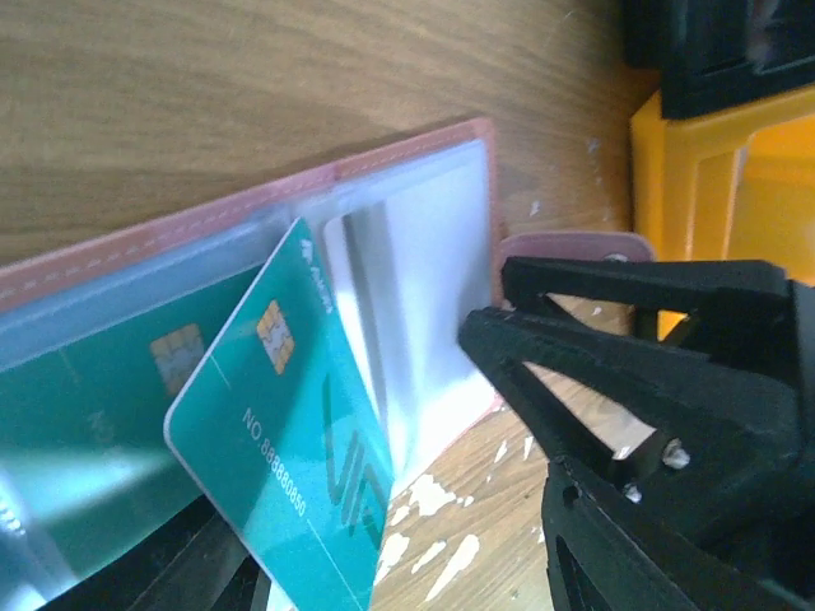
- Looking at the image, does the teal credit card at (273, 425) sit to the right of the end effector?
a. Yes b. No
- b. No
